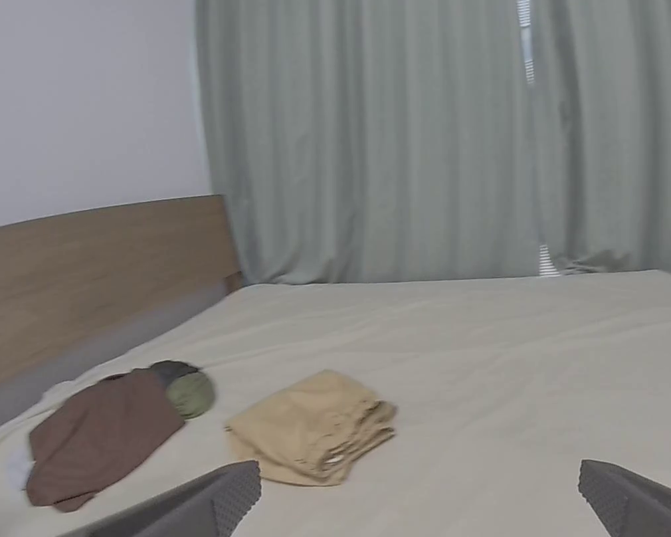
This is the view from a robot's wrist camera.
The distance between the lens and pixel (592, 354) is 60 cm.
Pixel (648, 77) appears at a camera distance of 89 cm.
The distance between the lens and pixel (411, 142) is 134 cm.
